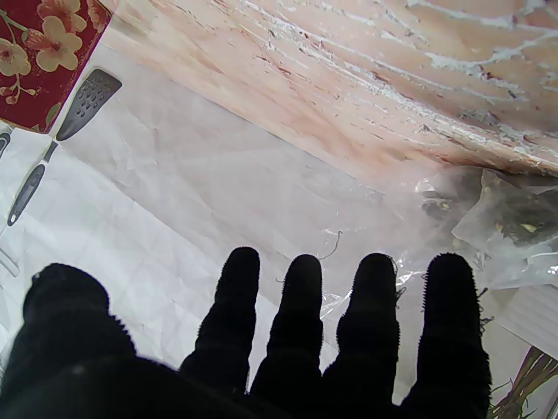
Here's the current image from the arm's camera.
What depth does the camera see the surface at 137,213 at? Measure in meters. around 0.586 m
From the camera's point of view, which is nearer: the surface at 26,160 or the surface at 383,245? the surface at 383,245
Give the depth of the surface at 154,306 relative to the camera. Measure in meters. around 0.547 m
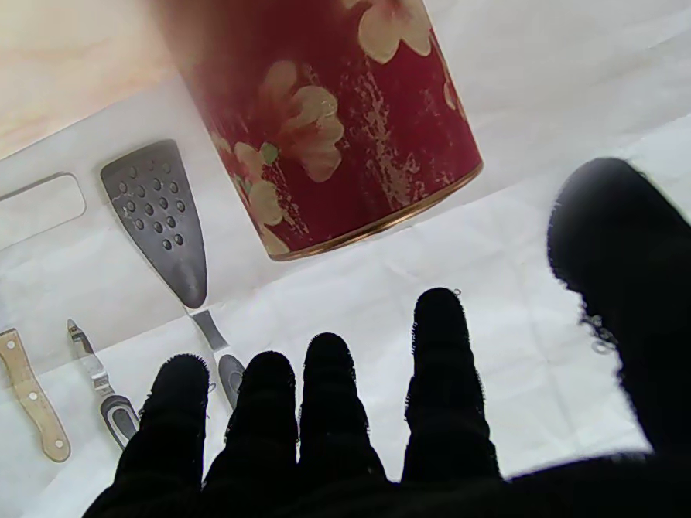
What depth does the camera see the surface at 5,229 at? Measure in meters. around 0.380 m
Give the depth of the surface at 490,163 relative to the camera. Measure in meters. around 0.428 m
